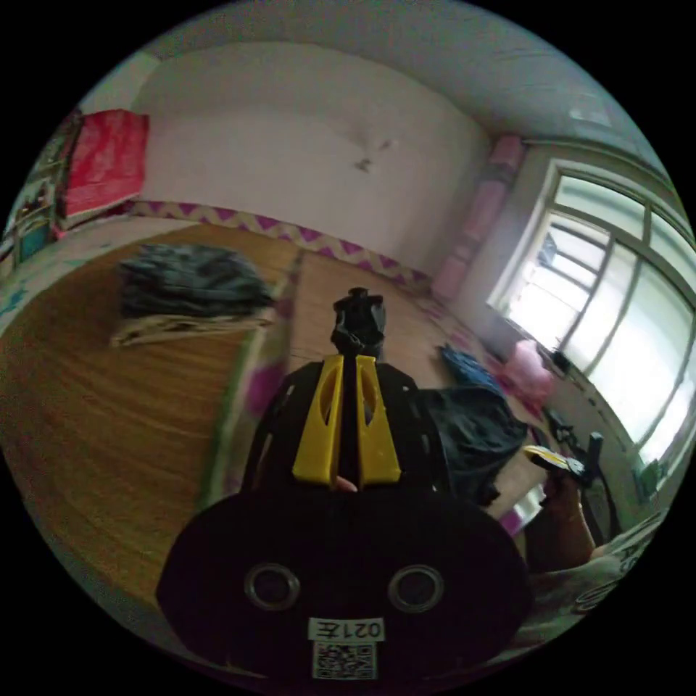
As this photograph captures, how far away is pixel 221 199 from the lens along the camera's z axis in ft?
4.093

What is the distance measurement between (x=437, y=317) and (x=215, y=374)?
5.043 ft

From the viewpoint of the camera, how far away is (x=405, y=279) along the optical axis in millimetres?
2119

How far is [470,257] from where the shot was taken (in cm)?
168.7

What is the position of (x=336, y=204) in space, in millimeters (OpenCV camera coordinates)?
(-150, -1339, 1529)

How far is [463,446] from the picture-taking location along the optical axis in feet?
1.541

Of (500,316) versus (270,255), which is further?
(500,316)

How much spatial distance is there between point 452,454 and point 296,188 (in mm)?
2042

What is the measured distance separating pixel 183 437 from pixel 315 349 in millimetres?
400

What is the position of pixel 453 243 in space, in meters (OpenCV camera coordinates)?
(1.115, -1.235, 1.912)

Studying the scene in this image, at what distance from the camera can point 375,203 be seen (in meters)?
1.572

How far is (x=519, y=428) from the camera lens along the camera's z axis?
24.09 inches

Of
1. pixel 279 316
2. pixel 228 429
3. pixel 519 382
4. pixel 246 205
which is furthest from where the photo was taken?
pixel 246 205

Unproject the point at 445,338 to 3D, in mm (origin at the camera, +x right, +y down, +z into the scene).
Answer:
(579, -104, 1199)

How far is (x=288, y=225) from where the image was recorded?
1.583 meters

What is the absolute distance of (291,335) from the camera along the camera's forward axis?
1.915 feet

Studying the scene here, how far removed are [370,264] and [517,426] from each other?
1.855 m

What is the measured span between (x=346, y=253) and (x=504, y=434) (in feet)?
6.212

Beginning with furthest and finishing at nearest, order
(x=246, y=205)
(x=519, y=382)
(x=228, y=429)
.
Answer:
(x=246, y=205)
(x=519, y=382)
(x=228, y=429)

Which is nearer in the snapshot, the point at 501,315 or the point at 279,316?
the point at 279,316

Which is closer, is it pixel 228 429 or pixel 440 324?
pixel 228 429

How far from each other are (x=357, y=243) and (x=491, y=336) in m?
1.526

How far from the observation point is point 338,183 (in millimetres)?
1407
